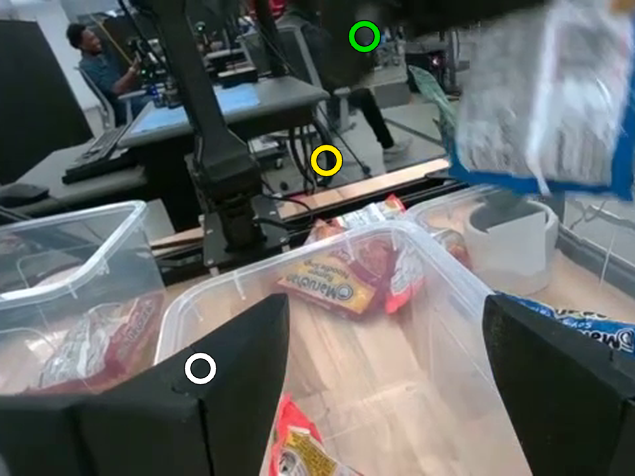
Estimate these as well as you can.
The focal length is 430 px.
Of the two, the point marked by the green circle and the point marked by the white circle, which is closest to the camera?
The nearer one is the point marked by the white circle.
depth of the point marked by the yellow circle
143.6 cm or so.
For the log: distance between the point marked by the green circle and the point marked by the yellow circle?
My estimate is 124.9 cm.
